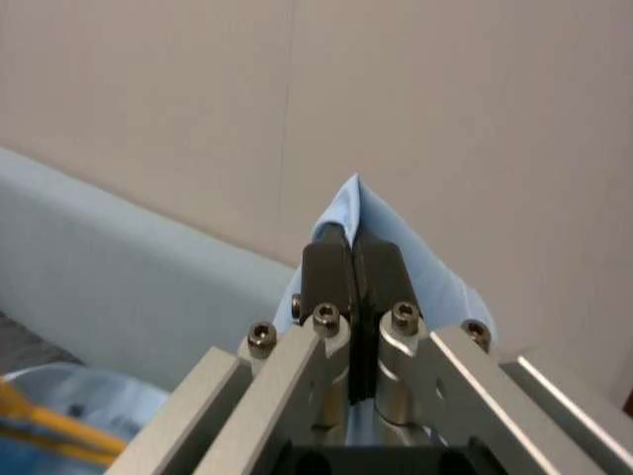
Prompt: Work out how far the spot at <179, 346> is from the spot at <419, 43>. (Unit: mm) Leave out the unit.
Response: 735

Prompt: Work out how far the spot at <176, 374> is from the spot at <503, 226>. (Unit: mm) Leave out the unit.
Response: 786

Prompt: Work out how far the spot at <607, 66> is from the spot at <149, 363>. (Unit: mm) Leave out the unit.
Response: 1053

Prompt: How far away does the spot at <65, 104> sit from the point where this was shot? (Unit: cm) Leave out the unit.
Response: 86.8

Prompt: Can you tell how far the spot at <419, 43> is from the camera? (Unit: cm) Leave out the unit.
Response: 54.3

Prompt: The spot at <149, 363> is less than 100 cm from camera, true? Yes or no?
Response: Yes.

